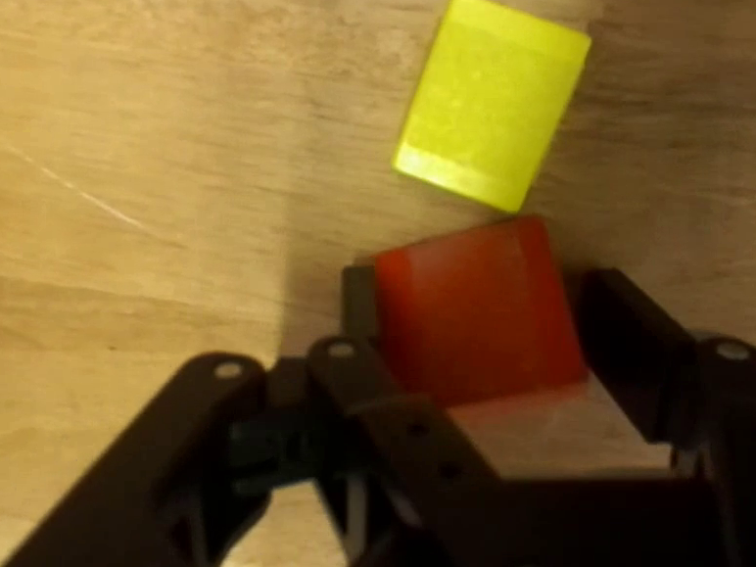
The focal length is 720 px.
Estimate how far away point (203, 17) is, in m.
0.16
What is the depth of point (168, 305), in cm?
18.6
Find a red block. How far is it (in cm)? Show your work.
Pixel: (479, 318)
Edge pixels: (451, 235), (494, 398)
Apparent size = √((494 - 451)² + (398 - 235)²) = 169 px
Actual size ≈ 3.7 cm
Distance from the camera = focal length · actual size / apparent size = 720 · 3.7 / 169 = 15.8 cm
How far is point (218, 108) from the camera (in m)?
0.17
